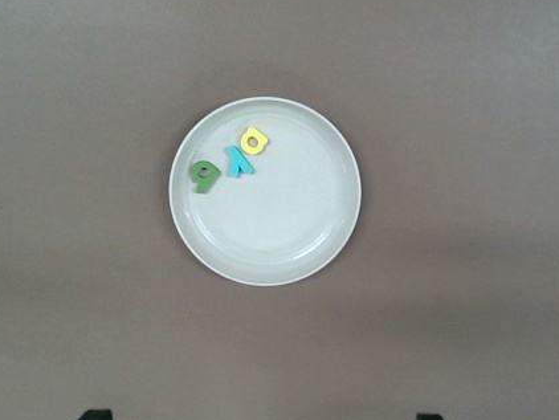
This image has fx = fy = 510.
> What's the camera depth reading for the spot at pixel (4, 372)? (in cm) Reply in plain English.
From where the picture was taken, the spot at pixel (4, 372) is about 60.2 centimeters away.
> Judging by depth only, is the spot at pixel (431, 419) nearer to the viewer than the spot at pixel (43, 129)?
yep
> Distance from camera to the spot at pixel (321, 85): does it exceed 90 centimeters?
nope
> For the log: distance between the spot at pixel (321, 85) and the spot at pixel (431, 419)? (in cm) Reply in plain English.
A string stretched from the spot at pixel (321, 85) to the spot at pixel (431, 419) would measure 44.2 centimeters.
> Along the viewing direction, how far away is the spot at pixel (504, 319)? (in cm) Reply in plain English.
The spot at pixel (504, 319) lies at roughly 59.3 centimeters from the camera.
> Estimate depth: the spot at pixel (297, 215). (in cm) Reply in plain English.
The z-distance from the camera to the spot at pixel (297, 215) is 55.9 centimeters.
